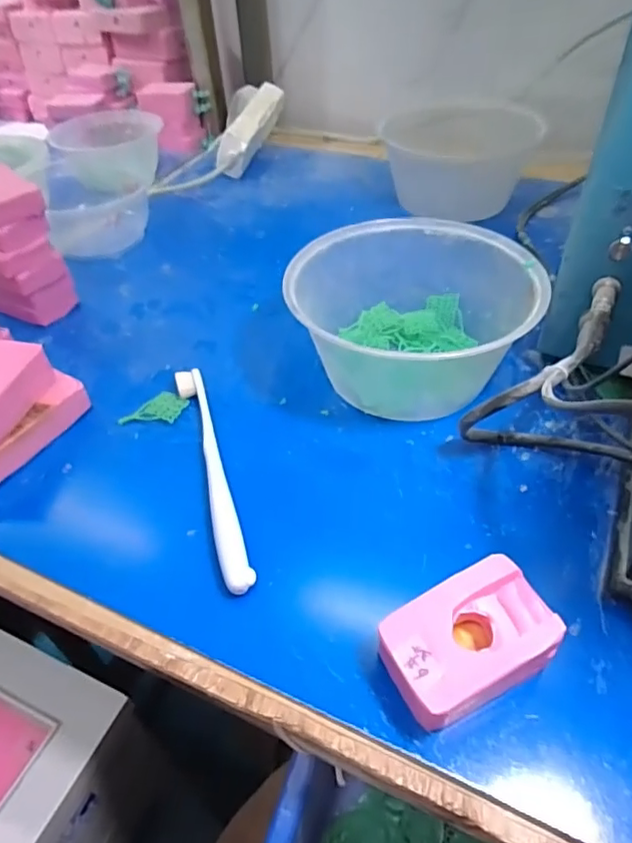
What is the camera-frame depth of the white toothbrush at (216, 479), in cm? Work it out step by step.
Edge pixels: (183, 371), (244, 594)
True size parallel to the image plane ≈ 14.5 cm
Apparent size = √((244 − 183)² + (594 − 371)²) = 231 px
Focal length ≈ 560 px
Depth = focal length × true size ÷ apparent size = 560 × 14.5 ÷ 231 = 35.2 cm
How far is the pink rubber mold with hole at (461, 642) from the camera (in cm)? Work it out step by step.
Edge pixels: (394, 686), (541, 598)
True size parallel to the image plane ≈ 7.8 cm
Apparent size = √((541 − 394)² + (686 − 598)²) = 171 px
Depth = focal length × true size ÷ apparent size = 560 × 7.8 ÷ 171 = 25.5 cm
